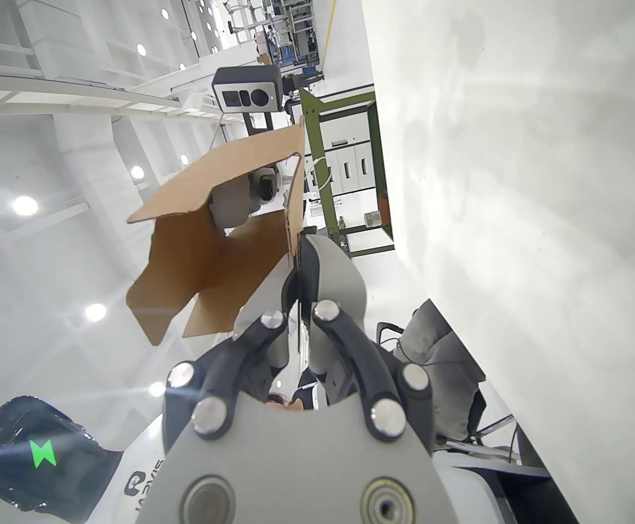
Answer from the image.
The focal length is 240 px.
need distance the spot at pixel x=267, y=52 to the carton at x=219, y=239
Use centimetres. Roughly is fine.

492cm

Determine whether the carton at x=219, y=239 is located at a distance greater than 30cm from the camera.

No

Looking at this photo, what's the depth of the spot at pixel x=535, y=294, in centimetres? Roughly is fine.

20cm

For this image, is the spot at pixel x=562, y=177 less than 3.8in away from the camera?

No

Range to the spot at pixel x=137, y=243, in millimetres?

4085mm

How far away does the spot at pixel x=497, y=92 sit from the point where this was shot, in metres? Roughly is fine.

0.19m

